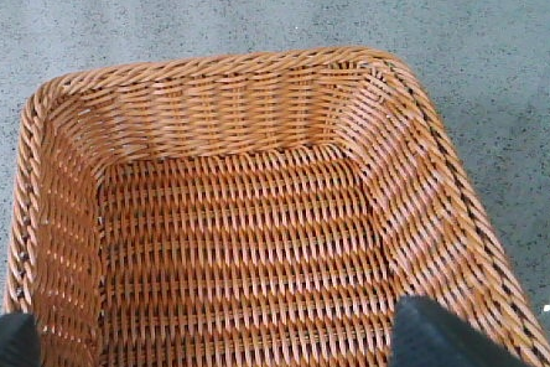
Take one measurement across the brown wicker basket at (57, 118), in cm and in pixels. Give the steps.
Actual span ≈ 24.5 cm
Edge pixels: (8, 279), (515, 279)
Span in the image = 515 − 8 = 507 px
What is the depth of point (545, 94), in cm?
47.6
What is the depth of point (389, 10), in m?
0.537
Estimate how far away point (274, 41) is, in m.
0.509
